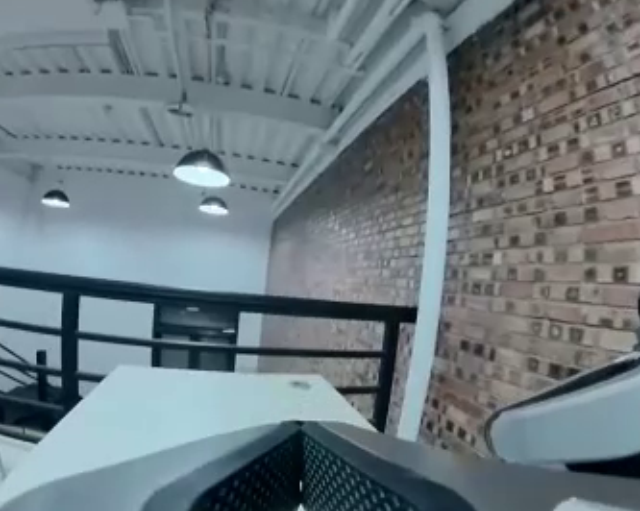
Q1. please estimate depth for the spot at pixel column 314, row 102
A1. 308.3 centimeters

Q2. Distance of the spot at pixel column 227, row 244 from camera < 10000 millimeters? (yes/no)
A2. Yes

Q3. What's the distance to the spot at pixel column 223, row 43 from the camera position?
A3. 179.4 centimeters

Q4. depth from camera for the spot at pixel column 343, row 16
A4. 147.0 centimeters

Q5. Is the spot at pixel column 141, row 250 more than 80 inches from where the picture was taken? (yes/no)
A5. Yes

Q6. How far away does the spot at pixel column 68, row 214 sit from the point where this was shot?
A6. 446.4 centimeters

